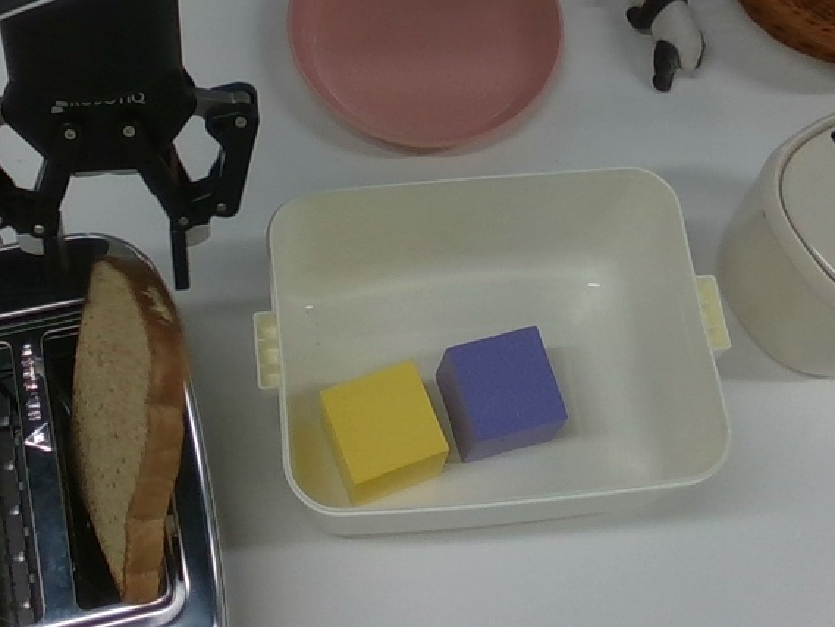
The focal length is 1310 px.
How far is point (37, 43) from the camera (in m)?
0.523
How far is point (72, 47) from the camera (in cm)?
52.2
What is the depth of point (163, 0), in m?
0.533
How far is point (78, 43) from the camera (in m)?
0.520
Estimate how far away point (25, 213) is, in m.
0.602
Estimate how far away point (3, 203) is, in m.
0.591
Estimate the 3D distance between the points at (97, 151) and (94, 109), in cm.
2.2
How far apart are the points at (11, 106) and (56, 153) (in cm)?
2.8
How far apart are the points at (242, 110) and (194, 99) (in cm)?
2.2
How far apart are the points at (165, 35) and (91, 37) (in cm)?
3.4
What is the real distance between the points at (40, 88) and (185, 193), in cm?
10.3
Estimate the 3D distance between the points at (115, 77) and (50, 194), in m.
0.081
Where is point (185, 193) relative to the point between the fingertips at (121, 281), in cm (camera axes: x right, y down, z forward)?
3.4, -4.3, -2.4
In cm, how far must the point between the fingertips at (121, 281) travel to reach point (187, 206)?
6.4
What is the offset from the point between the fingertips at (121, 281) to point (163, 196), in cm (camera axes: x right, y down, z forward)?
2.7, -4.2, -4.4
